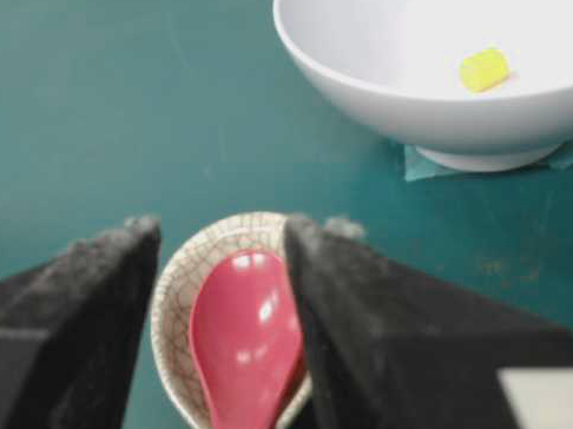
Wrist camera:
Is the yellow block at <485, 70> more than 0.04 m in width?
nope
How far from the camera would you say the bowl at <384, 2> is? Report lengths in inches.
13.1 in
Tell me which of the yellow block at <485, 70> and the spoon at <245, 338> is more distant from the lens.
the yellow block
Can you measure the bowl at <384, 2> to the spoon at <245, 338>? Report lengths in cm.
17.1 cm
